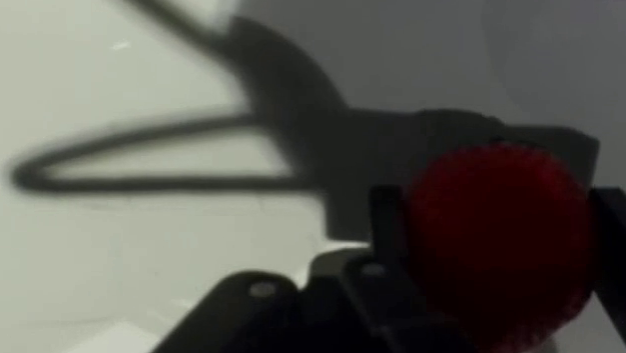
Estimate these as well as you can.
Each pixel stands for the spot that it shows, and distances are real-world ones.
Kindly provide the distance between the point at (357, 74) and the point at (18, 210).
around 96 mm
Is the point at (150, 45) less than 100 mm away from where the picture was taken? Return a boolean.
false
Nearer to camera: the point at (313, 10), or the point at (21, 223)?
the point at (313, 10)
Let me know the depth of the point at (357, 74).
around 172 mm
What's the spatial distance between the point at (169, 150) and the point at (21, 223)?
around 47 mm
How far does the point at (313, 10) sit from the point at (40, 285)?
around 109 mm
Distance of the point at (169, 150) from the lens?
around 185 mm
